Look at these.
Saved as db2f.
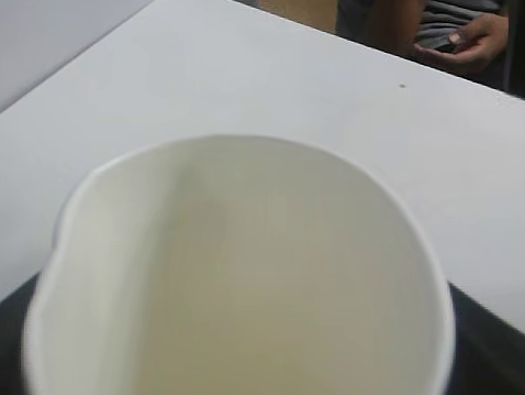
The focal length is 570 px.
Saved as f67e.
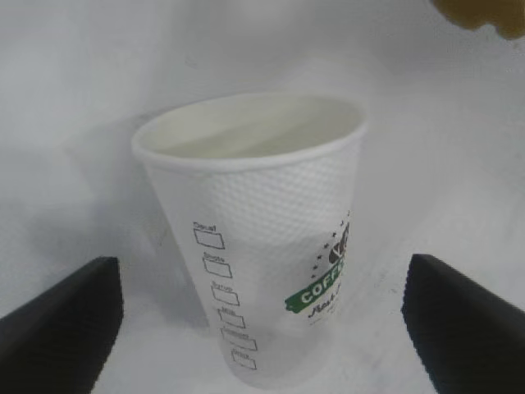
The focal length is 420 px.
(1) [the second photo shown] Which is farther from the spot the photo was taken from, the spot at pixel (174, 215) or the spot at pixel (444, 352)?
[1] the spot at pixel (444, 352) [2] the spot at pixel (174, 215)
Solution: [2]
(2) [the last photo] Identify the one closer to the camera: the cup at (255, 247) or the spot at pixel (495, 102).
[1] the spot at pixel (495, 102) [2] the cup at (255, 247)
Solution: [2]
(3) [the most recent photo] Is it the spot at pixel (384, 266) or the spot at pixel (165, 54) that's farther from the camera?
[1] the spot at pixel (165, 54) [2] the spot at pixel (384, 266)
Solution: [2]
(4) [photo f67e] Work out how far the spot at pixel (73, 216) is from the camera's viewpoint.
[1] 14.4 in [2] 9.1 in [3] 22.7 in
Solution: [2]
